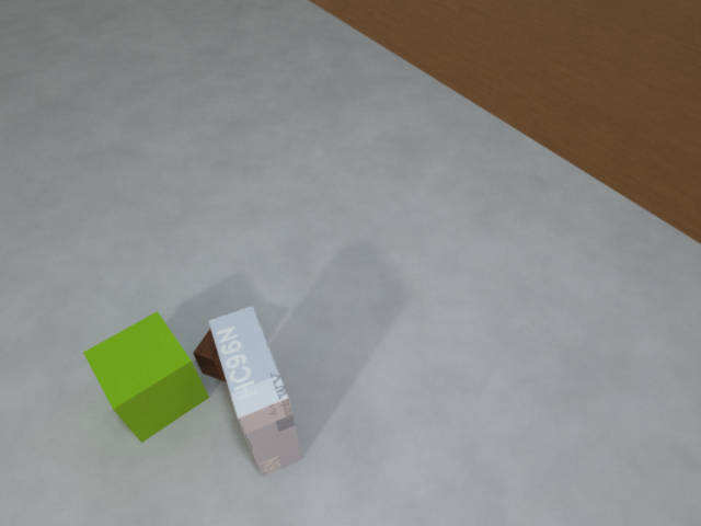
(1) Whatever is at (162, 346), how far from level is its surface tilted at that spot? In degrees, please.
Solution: 0
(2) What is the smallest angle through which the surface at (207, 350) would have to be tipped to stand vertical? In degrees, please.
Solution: 90
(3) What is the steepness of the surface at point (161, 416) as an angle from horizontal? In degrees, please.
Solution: 90
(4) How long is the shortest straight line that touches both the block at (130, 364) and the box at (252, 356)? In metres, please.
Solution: 0.020
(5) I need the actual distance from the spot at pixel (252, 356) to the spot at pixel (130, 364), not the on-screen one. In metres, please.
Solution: 0.101
